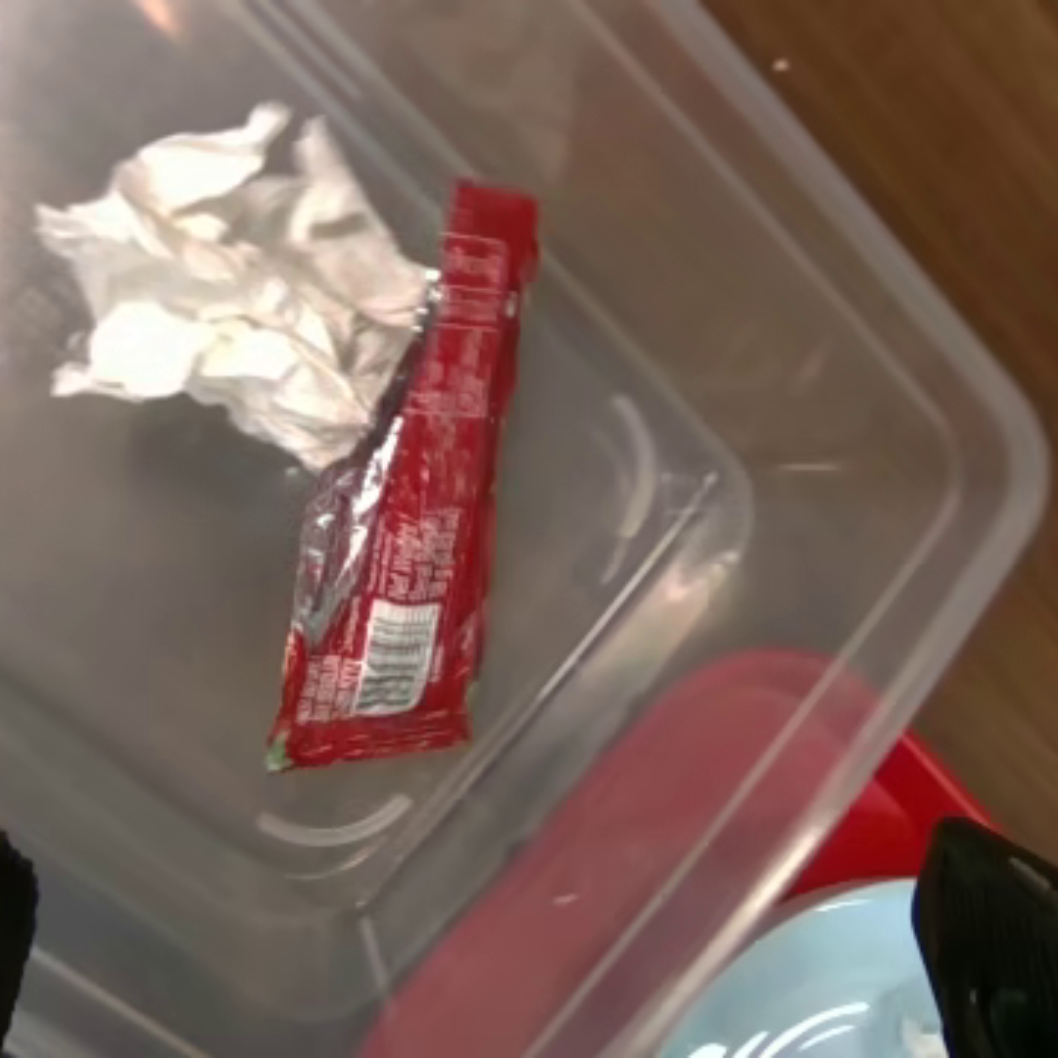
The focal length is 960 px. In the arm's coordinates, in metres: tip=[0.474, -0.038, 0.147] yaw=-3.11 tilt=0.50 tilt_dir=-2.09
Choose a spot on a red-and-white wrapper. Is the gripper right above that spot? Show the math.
Red-and-white wrapper: pixel (398, 515)
Where the gripper would land: (320, 660)
Error right in the image ~ 0.017 m
Error up in the image ~ 0.033 m
Image right, in the arm's axes = (cos(yaw), sin(yaw)) = (cos(-3.11), sin(-3.11)) = (-1.000, -0.032)
Image up, in the arm's axes = (-sin(yaw), cos(yaw)) = (0.032, -1.000)
Move = error right * image right + error up * image up = 0.017 * (-1.000, -0.032) + 0.033 * (0.032, -1.000) = (-0.016, -0.034) m
Target = tip + move = (0.474, -0.038) + (-0.016, -0.034) = (0.458, -0.072) m
Distance to move = sqrt((-0.016)**2 + (-0.034)**2) = 0.038 m
Lined up (within 0.02 m)? 0.038 >= 0.02, so no
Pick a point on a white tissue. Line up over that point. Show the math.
White tissue: pixel (254, 289)
Where the gripper would land: (320, 660)
Error right in the image ~ -0.016 m
Error up in the image ~ 0.079 m
Image right, in the arm's axes = (cos(yaw), sin(yaw)) = (cos(-3.11), sin(-3.11)) = (-1.000, -0.032)
Image up, in the arm's axes = (-sin(yaw), cos(yaw)) = (0.032, -1.000)
Move = error right * image right + error up * image up = -0.016 * (-1.000, -0.032) + 0.079 * (0.032, -1.000) = (0.019, -0.078) m
Target = tip + move = (0.474, -0.038) + (0.019, -0.078) = (0.493, -0.116) m
Distance to move = sqrt(0.019**2 + (-0.078)**2) = 0.080 m
Lined up before the move (within 0.02 m)? 0.080 >= 0.02, so no
